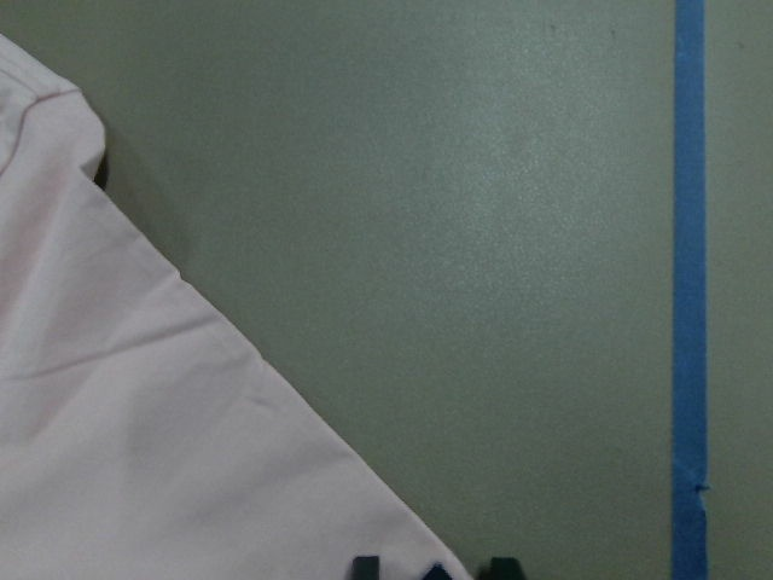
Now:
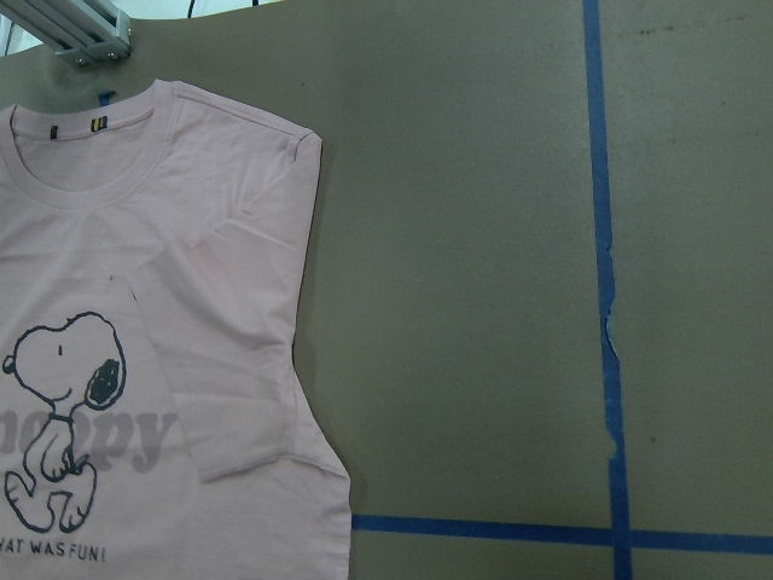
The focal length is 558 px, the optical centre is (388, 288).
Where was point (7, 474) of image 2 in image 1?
out of view
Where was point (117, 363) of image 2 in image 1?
out of view
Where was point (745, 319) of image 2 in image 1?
out of view
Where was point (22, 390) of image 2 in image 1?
out of view
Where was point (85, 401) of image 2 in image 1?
out of view
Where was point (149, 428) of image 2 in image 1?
out of view
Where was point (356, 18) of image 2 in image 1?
out of view
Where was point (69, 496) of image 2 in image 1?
out of view
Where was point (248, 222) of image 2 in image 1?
out of view
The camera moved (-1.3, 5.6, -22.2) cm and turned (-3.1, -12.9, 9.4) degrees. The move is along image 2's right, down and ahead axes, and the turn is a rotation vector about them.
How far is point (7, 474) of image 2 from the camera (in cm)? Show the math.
Match in image 1: out of view, so can't triangulate
Estimated depth ≈ 44.6 cm
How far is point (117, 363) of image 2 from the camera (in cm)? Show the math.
Match in image 1: out of view, so can't triangulate
Estimated depth ≈ 43.8 cm
